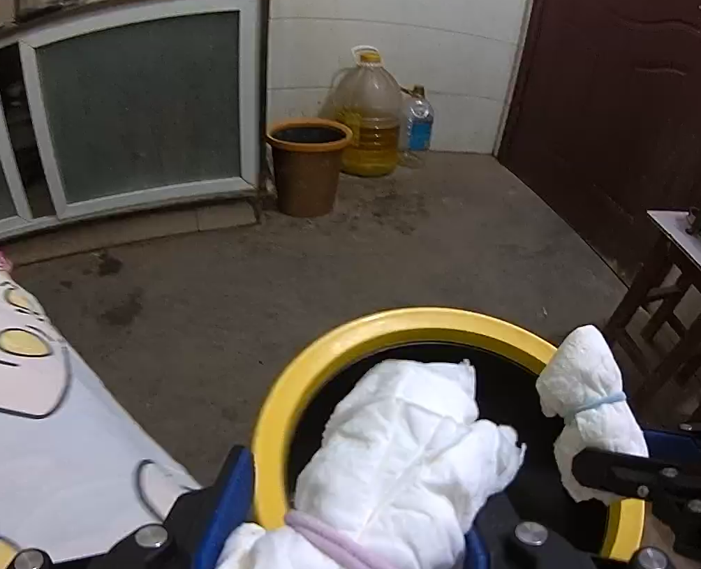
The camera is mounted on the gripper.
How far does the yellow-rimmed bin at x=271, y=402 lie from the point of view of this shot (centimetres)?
approximately 26.6 centimetres
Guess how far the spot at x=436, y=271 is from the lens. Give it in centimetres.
approximately 123.5 centimetres
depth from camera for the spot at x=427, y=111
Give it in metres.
approximately 1.672 metres
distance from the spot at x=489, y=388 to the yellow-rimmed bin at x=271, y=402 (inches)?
approximately 7.8 inches
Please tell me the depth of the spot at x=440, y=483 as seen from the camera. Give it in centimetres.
approximately 8.0 centimetres
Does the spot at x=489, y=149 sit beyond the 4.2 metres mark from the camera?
nope
